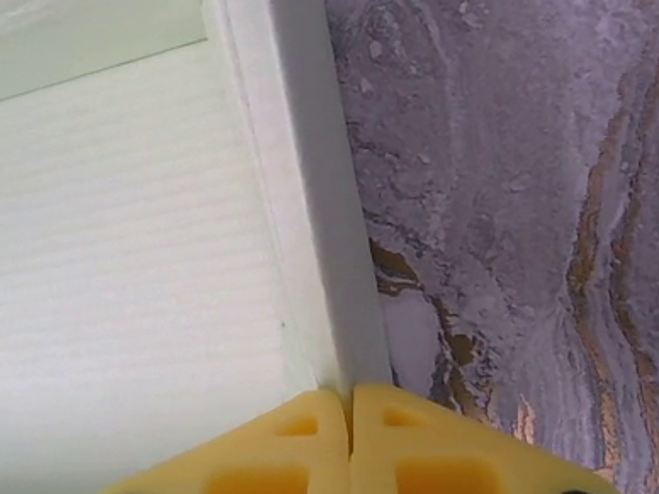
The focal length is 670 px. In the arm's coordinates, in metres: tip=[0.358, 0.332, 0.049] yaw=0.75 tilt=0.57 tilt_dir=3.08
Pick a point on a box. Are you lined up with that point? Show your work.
Box: pixel (82, 241)
Going straight down, the gripper lands at: (422, 352)
Error right in the image ≈ -0.071 m
Error up in the image ≈ 0.019 m
Image right, in the arm's axes = (cos(yaw), sin(yaw)) = (cos(0.75), sin(0.75)) = (0.732, 0.682)
Image up, in the arm's axes = (-sin(yaw), cos(yaw)) = (-0.682, 0.732)
Move = error right · image right + error up · image up = -0.071 · (0.732, 0.682) + 0.019 · (-0.682, 0.732) = (-0.065, -0.035) m
Goal = tip + move = (0.358, 0.332) + (-0.065, -0.035) = (0.293, 0.297) m
Distance to move = √((-0.065)² + (-0.035)²) = 0.074 m
Lined up (within 0.02 m)? 0.074 ≥ 0.02, so no
